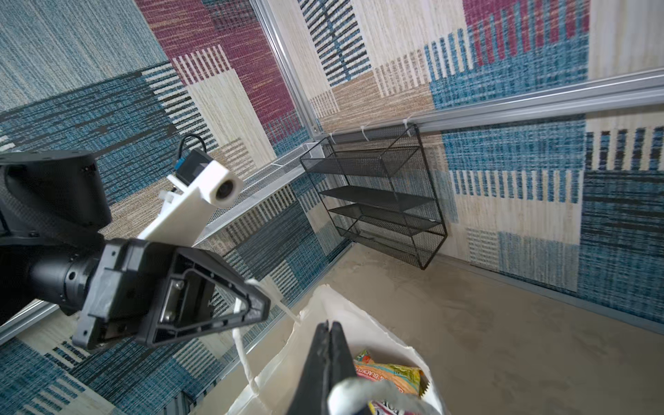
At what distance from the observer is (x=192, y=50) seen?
0.594 m

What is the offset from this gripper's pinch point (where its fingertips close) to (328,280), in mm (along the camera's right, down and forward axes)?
(1, 188, 693)

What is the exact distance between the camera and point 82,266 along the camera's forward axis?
183 mm

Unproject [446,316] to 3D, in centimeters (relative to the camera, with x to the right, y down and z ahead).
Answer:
(26.8, 23.7, 52.8)

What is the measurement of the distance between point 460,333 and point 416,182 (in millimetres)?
336

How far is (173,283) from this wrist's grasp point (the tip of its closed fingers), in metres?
0.136

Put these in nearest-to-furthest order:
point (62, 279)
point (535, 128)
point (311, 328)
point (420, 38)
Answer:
point (62, 279) → point (311, 328) → point (535, 128) → point (420, 38)

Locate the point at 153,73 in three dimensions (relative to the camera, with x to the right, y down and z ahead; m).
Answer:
(-0.415, -0.291, 0.553)

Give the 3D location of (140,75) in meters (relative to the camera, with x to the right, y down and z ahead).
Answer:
(-0.434, -0.280, 0.539)

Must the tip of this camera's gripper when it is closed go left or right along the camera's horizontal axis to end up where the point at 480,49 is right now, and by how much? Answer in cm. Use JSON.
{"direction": "right", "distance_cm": 24.6}

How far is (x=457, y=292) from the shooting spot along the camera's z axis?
566 millimetres

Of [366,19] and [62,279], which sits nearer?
[62,279]

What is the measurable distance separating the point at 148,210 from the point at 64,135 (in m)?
0.201

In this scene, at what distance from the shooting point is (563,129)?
0.362m

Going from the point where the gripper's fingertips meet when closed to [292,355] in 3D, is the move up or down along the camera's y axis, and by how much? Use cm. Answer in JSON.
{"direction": "down", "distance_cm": 10.2}

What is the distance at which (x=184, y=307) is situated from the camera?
0.175 metres

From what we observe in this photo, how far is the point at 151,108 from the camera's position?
1.836 ft

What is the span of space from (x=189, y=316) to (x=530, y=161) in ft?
1.792

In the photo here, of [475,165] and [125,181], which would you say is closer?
[475,165]

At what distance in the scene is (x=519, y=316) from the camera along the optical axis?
1.539ft

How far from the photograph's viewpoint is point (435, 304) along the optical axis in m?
0.563

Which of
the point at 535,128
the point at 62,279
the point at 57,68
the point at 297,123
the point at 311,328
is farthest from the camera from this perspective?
the point at 297,123

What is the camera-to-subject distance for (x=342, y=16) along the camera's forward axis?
1.686 ft

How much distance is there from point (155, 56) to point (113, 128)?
0.186 metres

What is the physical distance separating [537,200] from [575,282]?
0.594ft

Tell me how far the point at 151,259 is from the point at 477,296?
0.620 meters

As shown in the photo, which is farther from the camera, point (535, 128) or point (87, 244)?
point (535, 128)
